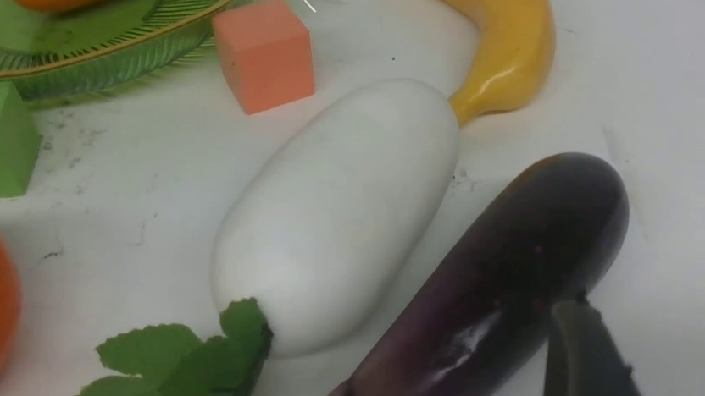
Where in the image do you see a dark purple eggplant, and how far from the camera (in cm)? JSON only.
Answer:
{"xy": [480, 310], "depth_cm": 22.5}

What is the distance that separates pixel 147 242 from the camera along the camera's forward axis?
29.9cm

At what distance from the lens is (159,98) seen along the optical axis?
1.189 ft

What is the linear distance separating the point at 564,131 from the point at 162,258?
176 millimetres

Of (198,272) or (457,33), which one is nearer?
(198,272)

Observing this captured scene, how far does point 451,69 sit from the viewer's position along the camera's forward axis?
0.367 m

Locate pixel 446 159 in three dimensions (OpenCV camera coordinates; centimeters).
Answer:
(3.5, -1.4, 28.0)

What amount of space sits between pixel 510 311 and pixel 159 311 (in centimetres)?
12.5

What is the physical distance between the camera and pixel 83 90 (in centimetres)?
35.0

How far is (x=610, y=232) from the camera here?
25.0 centimetres

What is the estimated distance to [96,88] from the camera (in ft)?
1.153

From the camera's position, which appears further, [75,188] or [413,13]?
[413,13]

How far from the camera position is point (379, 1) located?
1.353 feet

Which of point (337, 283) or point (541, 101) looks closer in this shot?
point (337, 283)

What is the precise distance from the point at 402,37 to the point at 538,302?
0.646ft

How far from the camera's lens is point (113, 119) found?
13.90 inches

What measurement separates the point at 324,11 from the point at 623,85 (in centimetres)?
15.9

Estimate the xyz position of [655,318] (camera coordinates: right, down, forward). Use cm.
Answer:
(10.3, 4.1, 26.4)
